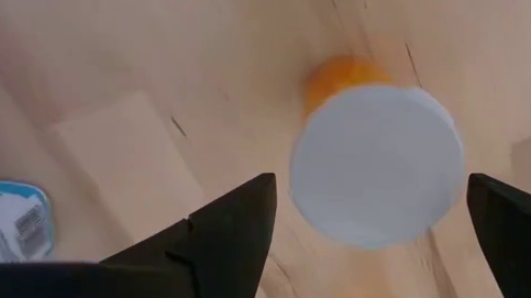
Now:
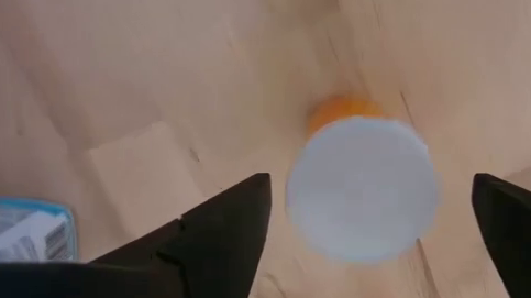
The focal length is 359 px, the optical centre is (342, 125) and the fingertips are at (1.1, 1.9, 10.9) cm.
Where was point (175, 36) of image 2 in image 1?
out of view
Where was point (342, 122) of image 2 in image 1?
[352, 94]
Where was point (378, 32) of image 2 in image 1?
out of view
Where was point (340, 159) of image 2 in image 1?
[350, 139]
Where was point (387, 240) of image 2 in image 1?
[397, 225]
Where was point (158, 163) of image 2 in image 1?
[138, 139]
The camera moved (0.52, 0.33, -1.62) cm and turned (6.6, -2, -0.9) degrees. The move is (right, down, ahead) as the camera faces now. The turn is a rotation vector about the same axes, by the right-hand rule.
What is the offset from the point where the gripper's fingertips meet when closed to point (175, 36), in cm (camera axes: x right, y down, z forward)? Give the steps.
In image 1: out of view, so can't triangulate
Depth ≈ 15.4 cm
Right of the camera = (x - centre x) * depth / focal length = (175 - 342) * 15.4 / 359 = -7.2 cm
Down from the camera = (y - centre y) * depth / focal length = (36 - 125) * 15.4 / 359 = -3.8 cm
Offset = (right, down, depth) - fingertips = (-7.2, -3.8, 15.4) - (1.1, 1.9, 10.9) = (-8.3, -5.7, 4.5) cm
Is that point where the fingertips would close? no
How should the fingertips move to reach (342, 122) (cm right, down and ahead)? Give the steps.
In image 1: (352, 94)
Lens distortion: small
With the camera's turn undone = (352, 94) rotated by (-6.6, 2, 0.9) degrees = (365, 136)
Parallax in x = 365 - 342 = 23 px
Pixels from centre = 365 - 342 = 23 px
Depth = (focal length * move right - pixels from centre * move ahead) / parallax = (359 * 0.52 - 23 * (-1.62)) / 23 = (186.68 - (-37.26)) / 23 = 223.94 / 23 = 9.7 cm
Right of the camera = (x - centre x) * depth / focal length = (342 - 342) * 9.7 / 359 = 0.0 cm
Down from the camera = (y - centre y) * depth / focal length = (122 - 125) * 9.7 / 359 = -0.1 cm
Offset = (right, down, depth) - fingertips = (0.0, -0.1, 9.7) - (1.1, 1.9, 10.9) = (-1.1, -2.0, -1.2) cm
Is that point where the fingertips would close? no
